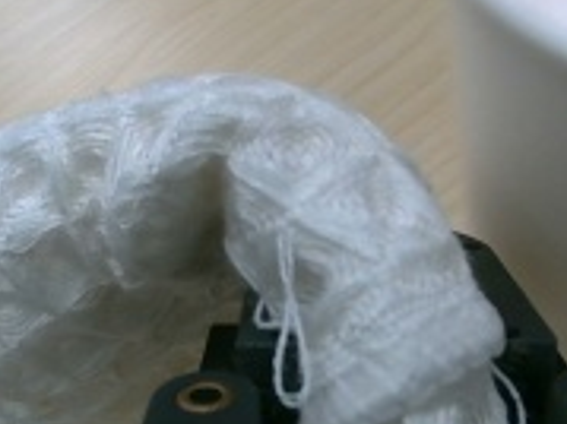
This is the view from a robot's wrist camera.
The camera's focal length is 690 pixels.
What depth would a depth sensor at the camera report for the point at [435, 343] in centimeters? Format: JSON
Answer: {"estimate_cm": 6.9}
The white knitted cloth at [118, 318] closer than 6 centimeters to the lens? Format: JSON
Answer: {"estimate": false}
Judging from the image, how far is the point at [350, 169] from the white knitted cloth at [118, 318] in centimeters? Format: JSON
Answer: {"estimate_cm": 4.0}
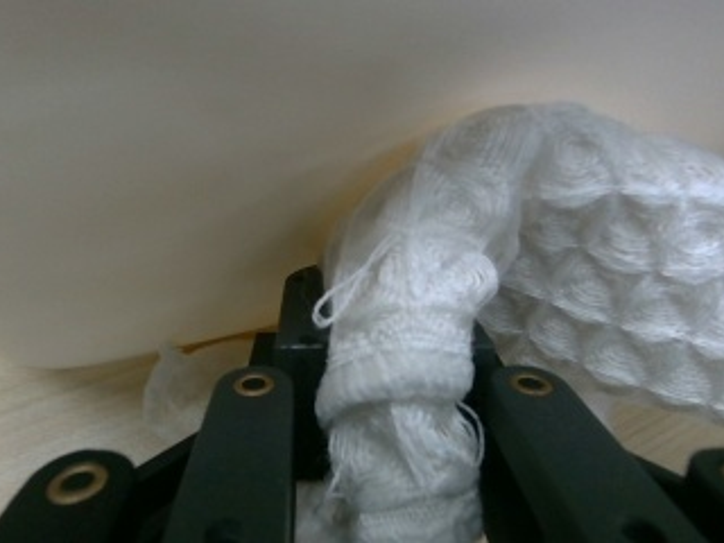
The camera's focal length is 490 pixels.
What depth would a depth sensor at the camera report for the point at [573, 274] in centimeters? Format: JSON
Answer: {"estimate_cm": 9.0}
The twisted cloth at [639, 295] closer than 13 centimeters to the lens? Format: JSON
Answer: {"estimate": true}
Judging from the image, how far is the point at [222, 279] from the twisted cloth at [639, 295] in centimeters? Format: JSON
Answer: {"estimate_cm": 7.7}
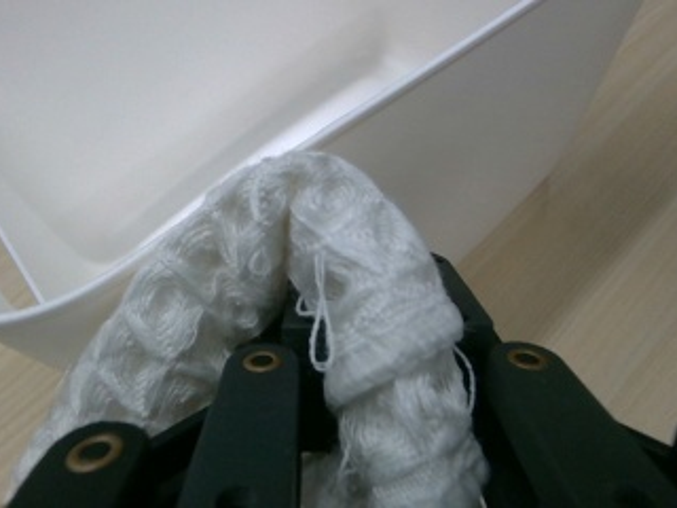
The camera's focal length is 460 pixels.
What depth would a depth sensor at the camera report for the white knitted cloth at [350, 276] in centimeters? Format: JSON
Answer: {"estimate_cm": 7.6}
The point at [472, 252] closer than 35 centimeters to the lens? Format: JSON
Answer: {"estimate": true}
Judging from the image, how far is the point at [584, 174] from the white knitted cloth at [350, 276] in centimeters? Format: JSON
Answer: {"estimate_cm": 23.6}
